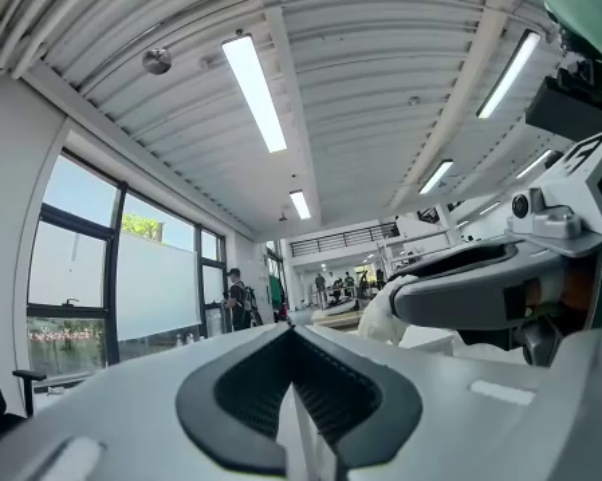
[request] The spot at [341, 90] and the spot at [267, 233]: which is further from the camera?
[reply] The spot at [267, 233]
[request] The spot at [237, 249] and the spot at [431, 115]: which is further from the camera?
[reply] The spot at [237, 249]
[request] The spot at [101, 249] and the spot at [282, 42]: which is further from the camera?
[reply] The spot at [101, 249]
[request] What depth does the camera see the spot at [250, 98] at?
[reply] ~1.28 meters
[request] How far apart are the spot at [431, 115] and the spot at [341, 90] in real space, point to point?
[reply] ~1.37 meters
